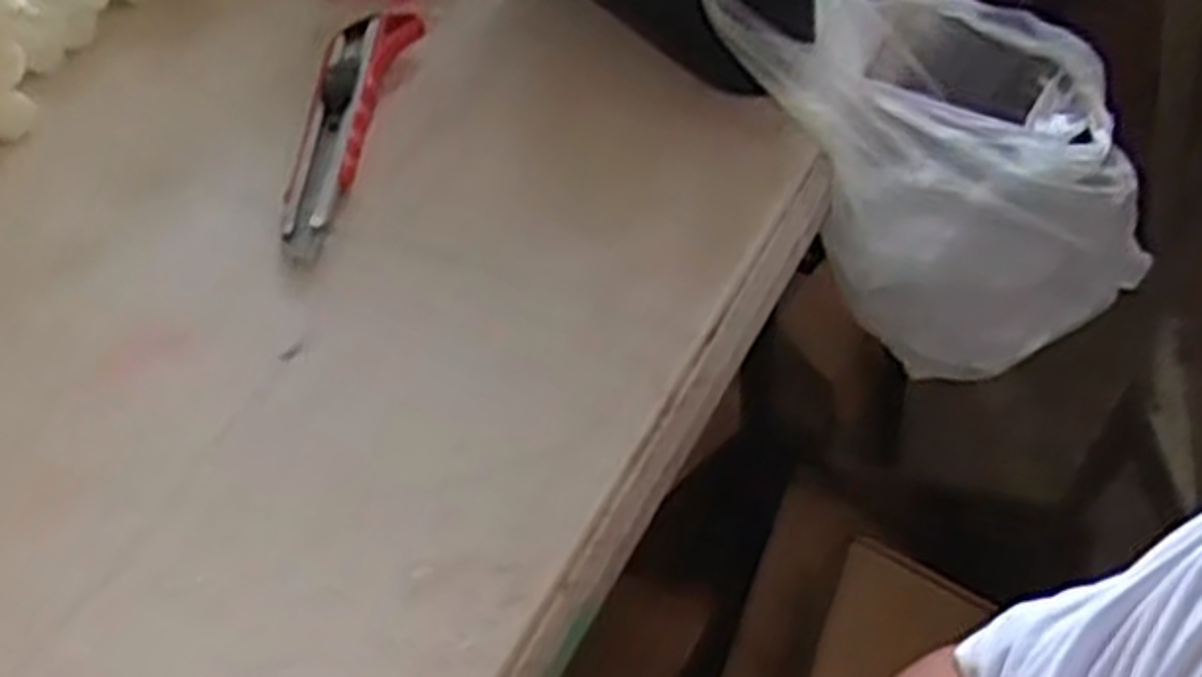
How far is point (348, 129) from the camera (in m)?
0.60
